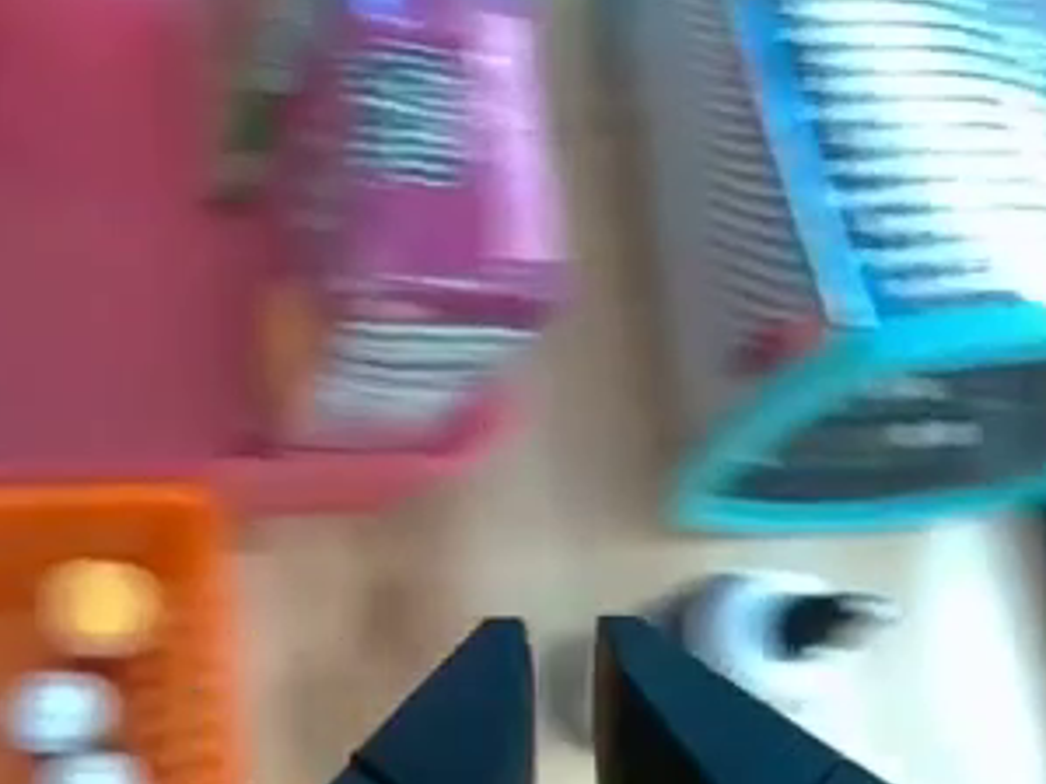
Prompt: If I flick the yellow cap at [99, 593] sideways toward whichever left-or-right border of the image is closest, does it go left or right?
Options: right | left
Response: left

Prompt: Suppose the arm on whichever side of the frame is closer handles the yellow cap at [99, 593]. Is that the left-side arm?
Options: yes | no
Response: yes

